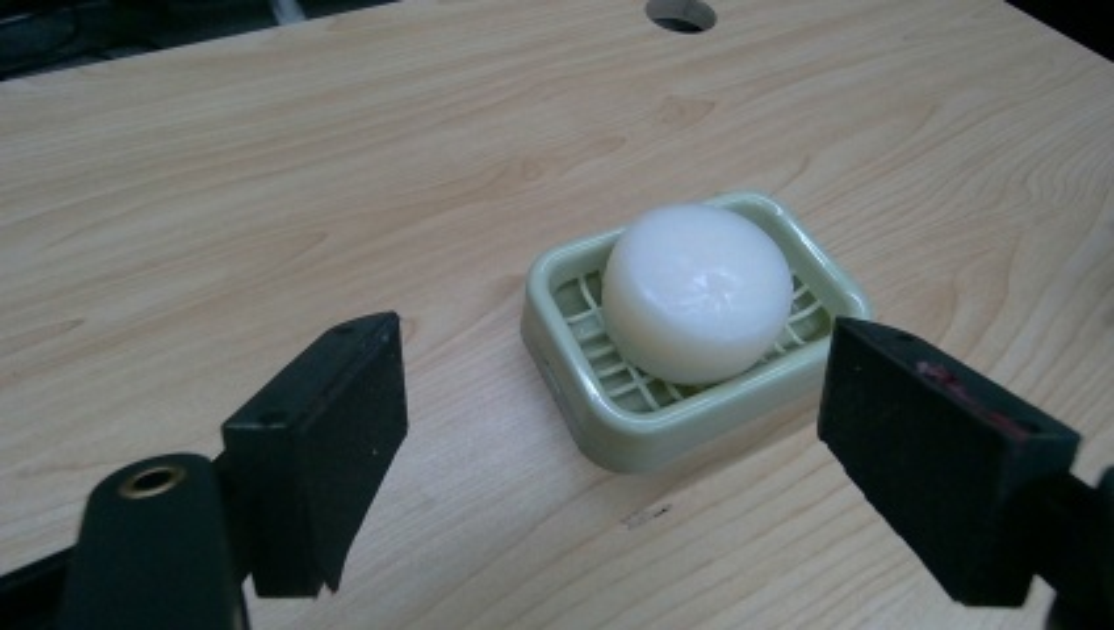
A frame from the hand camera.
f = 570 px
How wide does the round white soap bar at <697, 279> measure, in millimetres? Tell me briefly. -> I'd say 66 mm.
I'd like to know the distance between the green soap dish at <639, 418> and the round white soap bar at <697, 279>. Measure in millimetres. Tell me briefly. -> My estimate is 51 mm.
